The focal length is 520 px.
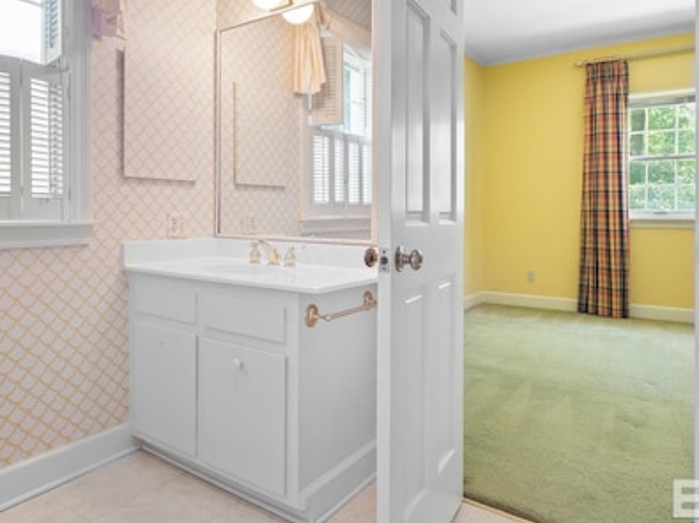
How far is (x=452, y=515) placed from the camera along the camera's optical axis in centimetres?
192

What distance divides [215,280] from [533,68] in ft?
16.0

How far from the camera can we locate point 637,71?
5.17 m

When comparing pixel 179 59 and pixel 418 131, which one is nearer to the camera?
pixel 418 131

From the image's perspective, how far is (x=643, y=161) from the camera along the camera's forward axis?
538 cm

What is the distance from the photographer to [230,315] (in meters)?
1.85

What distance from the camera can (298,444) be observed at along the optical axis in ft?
5.73

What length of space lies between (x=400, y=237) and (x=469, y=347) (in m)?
3.00

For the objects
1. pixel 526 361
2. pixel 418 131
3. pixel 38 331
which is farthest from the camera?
pixel 526 361

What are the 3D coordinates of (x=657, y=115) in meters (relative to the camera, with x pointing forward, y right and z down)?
(5.28, 2.90, -1.42)

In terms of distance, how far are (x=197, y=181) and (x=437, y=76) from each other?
135 cm

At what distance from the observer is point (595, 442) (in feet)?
8.51

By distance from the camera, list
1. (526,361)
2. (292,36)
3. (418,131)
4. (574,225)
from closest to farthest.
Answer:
1. (418,131)
2. (292,36)
3. (526,361)
4. (574,225)

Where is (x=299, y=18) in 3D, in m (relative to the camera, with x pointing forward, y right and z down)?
(2.26, -0.23, -1.11)

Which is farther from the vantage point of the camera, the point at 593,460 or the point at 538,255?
the point at 538,255

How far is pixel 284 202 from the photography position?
2.40 m

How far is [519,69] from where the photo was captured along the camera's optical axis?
5632 mm

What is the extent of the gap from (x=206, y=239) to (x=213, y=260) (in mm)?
147

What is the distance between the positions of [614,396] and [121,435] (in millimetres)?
2665

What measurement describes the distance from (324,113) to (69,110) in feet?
3.52

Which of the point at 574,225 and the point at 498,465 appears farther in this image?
the point at 574,225

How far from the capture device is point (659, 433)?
272 cm

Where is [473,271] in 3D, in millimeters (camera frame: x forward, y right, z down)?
(5804, 1287, 81)
